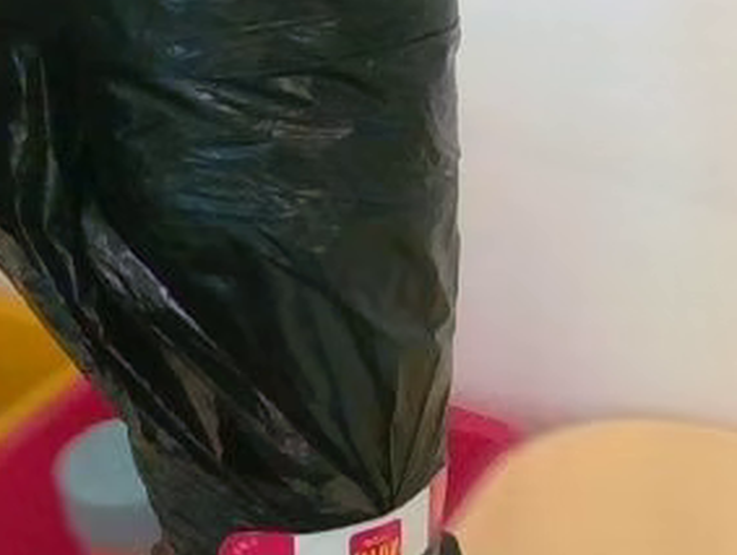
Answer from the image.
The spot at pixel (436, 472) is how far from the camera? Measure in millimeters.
About 134 millimeters.
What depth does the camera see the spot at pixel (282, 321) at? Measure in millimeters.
About 108 millimeters.
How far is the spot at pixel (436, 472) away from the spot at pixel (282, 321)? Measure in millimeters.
About 38 millimeters.
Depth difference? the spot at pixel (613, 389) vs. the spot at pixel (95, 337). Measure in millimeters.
About 256 millimeters.
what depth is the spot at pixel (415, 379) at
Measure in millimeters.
About 120 millimeters.
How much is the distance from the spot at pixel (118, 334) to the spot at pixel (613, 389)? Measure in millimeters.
About 282 millimeters.
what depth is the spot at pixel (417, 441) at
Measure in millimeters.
About 125 millimeters.
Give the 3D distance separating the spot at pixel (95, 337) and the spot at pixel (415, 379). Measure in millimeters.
About 37 millimeters.
